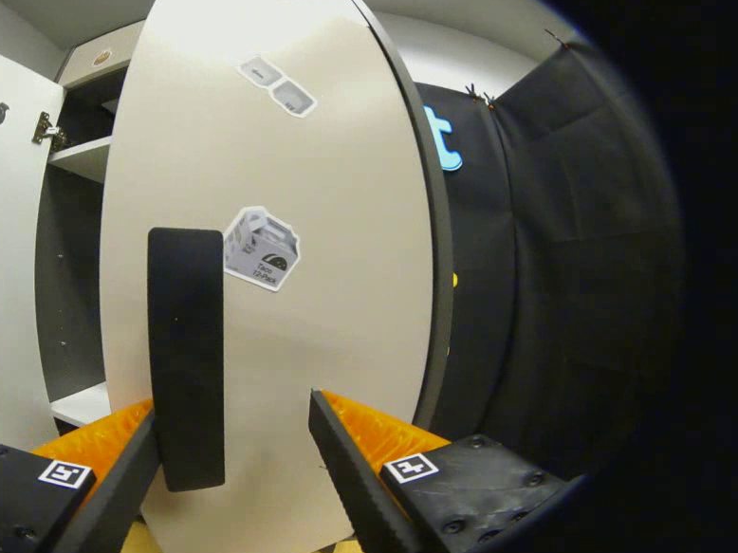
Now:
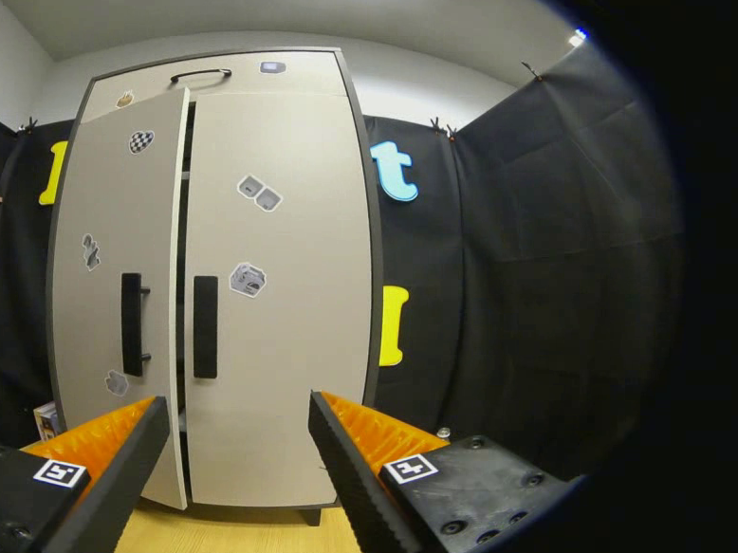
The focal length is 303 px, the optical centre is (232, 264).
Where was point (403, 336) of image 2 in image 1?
[454, 326]
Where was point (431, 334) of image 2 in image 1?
[481, 325]
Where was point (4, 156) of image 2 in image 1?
hidden
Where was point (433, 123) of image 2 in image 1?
[469, 90]
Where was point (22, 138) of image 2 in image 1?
hidden
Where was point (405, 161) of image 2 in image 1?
[445, 128]
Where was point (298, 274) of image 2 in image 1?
[330, 240]
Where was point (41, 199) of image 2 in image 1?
hidden
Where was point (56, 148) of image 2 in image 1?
hidden
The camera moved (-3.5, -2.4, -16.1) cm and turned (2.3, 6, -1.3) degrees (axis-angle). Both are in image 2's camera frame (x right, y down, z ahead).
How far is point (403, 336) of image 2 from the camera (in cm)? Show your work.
Match in image 1: (454, 326)
Lens distortion: too large to triangulate
Depth ≈ 91.9 cm
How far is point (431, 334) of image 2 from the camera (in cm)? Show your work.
Match in image 1: (481, 325)
Lens distortion: too large to triangulate
Depth ≈ 90.3 cm
